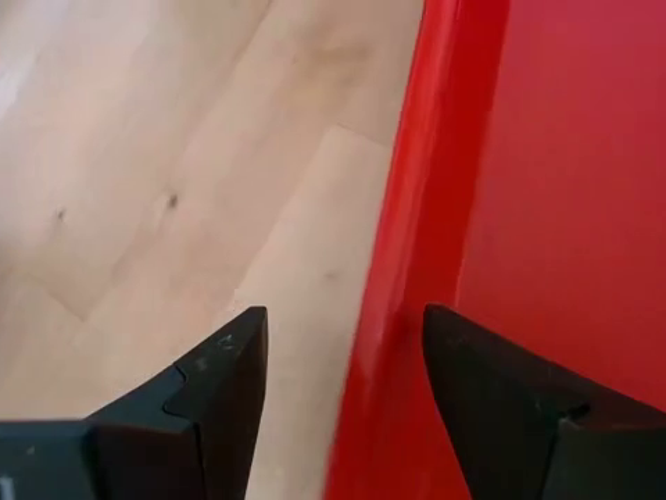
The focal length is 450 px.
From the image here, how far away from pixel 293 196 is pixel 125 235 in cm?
6.4

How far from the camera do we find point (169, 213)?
15.6cm

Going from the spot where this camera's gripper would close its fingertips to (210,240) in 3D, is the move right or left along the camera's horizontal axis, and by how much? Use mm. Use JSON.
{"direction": "left", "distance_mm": 45}

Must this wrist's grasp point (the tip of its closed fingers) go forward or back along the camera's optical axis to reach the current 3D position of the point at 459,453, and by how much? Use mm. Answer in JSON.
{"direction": "back", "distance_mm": 21}

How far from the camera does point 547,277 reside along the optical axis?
123 mm

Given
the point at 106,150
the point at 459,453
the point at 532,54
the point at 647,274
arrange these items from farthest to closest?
1. the point at 106,150
2. the point at 532,54
3. the point at 647,274
4. the point at 459,453

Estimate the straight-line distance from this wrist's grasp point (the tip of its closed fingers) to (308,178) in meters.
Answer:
0.059

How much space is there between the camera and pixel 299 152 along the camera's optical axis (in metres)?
0.150

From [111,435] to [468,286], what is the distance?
107 millimetres

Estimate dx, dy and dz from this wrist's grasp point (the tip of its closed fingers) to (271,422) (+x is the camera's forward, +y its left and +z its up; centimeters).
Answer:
(2.0, 2.1, -3.0)

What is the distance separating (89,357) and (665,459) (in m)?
0.157

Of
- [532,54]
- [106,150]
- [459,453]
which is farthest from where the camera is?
[106,150]

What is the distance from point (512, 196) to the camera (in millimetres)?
130

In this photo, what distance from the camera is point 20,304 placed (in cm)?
16.0

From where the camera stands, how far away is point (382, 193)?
0.459 feet

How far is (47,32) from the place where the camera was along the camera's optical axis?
0.635 ft

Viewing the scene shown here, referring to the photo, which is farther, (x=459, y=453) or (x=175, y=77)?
(x=175, y=77)

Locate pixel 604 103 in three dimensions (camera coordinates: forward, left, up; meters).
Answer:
(0.130, -0.076, 0.041)

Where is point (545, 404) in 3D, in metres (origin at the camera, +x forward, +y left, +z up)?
(0.063, -0.029, -0.021)

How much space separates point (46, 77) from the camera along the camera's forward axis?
0.187 meters

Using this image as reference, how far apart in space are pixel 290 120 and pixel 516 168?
7.4cm

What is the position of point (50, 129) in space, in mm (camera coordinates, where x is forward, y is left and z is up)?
(179, 117, 50)

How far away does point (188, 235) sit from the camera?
15.2 centimetres

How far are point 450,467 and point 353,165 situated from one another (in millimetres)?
90

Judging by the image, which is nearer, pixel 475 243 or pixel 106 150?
pixel 475 243

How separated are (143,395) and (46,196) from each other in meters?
0.145
